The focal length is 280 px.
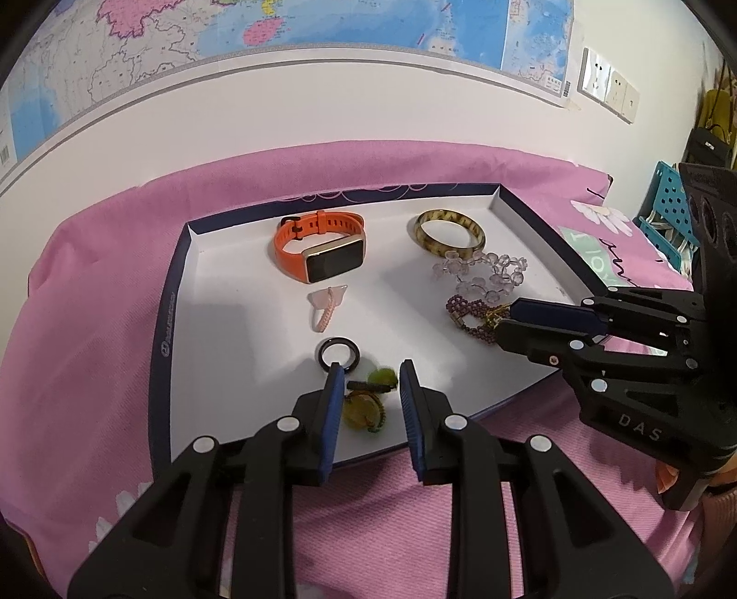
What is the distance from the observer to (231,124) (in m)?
0.222

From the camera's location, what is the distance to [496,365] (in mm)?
154

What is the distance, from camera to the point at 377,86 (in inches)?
9.40

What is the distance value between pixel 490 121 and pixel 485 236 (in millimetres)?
205

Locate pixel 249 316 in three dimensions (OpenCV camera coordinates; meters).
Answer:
(-0.075, 0.012, 0.165)

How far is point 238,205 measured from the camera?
0.261 metres

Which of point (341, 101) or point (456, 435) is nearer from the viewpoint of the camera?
point (456, 435)

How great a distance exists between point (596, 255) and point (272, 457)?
1.098 ft

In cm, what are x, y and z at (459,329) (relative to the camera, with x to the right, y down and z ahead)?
(5.6, 2.0, 17.0)

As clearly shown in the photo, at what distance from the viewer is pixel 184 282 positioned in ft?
0.536

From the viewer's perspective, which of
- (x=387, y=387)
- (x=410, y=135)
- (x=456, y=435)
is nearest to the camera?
(x=456, y=435)

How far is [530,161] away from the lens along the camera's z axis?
1.113 feet

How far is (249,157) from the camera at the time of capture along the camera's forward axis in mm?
245

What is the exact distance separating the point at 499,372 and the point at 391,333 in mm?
69

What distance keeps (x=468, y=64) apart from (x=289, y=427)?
376 mm

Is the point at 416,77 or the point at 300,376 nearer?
the point at 300,376

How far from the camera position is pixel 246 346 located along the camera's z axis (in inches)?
5.95

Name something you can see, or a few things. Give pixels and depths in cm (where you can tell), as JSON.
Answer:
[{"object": "white tray", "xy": [221, 368], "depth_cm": 14.0}, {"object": "charm bracelet", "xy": [362, 412]}]
